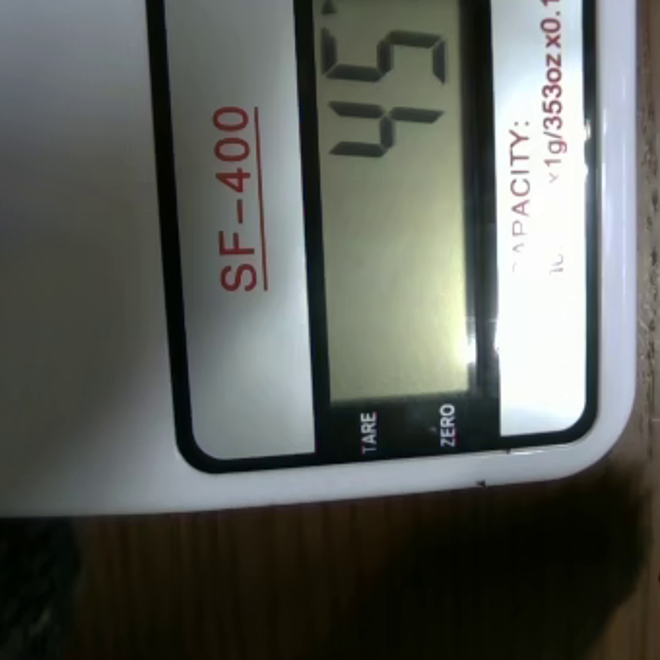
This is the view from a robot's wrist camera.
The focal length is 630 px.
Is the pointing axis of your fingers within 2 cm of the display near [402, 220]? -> No.
